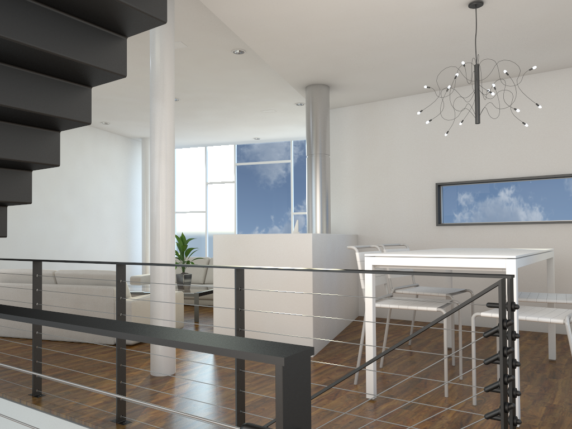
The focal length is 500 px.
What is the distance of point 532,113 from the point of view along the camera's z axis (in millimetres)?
4242

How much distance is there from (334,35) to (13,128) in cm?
215

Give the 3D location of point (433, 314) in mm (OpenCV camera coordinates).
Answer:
(1401, 823, 4696)

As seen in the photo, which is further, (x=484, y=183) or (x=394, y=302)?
(x=484, y=183)

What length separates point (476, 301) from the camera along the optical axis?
448cm

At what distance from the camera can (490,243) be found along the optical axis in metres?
4.42

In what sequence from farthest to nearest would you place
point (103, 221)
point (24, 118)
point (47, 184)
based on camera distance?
point (103, 221), point (47, 184), point (24, 118)

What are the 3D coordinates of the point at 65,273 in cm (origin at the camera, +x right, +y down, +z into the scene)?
(-180, 37, 403)

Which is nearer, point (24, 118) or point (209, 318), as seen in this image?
point (24, 118)

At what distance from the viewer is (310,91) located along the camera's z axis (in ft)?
14.7

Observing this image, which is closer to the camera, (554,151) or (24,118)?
(24,118)

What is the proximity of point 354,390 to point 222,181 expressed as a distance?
6229 millimetres

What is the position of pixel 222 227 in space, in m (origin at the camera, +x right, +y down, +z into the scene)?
(-1.09, 0.00, 8.48)

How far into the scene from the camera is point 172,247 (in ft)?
9.80

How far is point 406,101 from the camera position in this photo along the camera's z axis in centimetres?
487

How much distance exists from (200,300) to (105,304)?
7.21ft

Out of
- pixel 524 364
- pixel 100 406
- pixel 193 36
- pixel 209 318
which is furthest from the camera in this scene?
pixel 209 318

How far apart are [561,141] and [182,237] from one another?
3.63 metres

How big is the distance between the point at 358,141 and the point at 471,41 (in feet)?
5.87

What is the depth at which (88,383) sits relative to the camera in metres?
2.80

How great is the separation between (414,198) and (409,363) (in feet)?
6.73

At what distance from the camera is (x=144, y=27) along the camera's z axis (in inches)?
78.0

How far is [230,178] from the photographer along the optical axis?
845 centimetres
